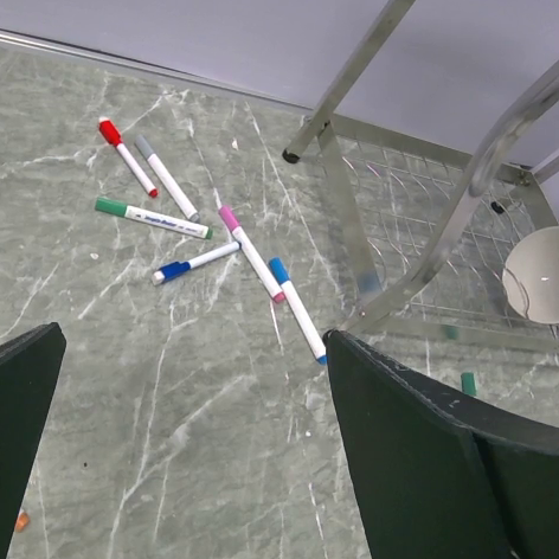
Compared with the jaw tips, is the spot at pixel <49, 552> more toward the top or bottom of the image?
bottom

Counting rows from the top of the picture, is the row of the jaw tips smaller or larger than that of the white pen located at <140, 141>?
larger

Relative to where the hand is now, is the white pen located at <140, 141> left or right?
left

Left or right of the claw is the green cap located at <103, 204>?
left

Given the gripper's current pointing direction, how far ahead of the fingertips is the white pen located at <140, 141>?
about 37.0 cm

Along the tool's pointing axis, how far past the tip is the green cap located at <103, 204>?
about 27.0 cm

